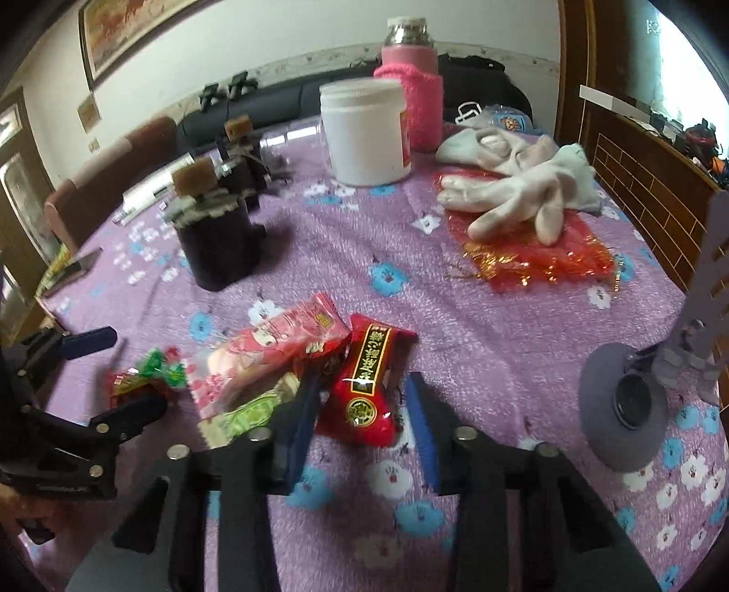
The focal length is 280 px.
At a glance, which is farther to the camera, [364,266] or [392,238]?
[392,238]

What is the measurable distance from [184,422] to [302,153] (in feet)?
1.068

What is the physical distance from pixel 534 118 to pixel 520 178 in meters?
1.402

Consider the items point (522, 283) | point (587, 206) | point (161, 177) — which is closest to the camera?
point (522, 283)

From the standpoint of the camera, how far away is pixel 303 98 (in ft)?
3.252

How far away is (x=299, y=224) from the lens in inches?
8.19

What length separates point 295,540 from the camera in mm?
89

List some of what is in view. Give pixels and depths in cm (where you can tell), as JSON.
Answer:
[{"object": "grey phone stand", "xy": [628, 401]}, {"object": "red packet", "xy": [369, 387], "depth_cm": 11.9}]

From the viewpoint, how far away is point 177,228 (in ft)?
0.525

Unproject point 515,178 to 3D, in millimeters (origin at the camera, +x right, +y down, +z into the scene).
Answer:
(116, -97, 174)

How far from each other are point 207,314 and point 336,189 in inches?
6.92

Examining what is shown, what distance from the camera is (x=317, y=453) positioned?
116 mm

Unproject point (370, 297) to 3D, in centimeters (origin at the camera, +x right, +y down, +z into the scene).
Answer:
(0.4, -0.5, 15.8)

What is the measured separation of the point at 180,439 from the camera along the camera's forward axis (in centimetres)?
12.3

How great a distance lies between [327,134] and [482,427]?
0.272 m

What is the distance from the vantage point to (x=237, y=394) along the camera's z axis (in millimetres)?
121

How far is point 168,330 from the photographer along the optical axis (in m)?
0.173

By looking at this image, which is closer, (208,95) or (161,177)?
(161,177)
